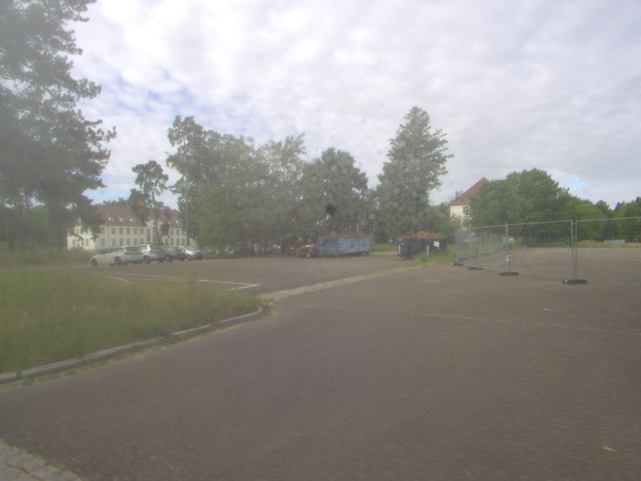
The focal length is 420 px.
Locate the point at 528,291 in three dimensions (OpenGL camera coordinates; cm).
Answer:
(599, -141, -1236)

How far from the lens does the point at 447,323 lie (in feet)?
25.3

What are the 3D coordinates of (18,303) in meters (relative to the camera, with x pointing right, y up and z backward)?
(-5.04, -1.01, -6.63)

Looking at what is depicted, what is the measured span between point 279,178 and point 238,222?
4959 millimetres

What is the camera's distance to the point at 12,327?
587cm

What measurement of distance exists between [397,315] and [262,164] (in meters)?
28.3

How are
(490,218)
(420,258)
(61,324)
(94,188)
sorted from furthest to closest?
1. (490,218)
2. (420,258)
3. (94,188)
4. (61,324)

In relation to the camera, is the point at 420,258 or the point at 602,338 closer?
the point at 602,338

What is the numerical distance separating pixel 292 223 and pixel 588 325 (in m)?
28.4

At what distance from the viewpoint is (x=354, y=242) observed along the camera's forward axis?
121 ft

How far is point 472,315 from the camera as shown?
861cm

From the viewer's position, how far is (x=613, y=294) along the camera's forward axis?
11451 millimetres

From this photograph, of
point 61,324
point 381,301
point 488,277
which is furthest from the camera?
point 488,277

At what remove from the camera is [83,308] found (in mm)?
7414

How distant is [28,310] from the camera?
6.35 metres

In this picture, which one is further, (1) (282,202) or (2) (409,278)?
(1) (282,202)

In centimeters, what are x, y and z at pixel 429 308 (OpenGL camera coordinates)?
(242, -145, -942)

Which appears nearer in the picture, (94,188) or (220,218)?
(94,188)

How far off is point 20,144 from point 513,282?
85.1ft

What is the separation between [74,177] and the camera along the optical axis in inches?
781

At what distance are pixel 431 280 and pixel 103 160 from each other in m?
20.2

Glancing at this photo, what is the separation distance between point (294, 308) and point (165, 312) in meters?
3.18

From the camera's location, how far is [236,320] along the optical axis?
8.23 m
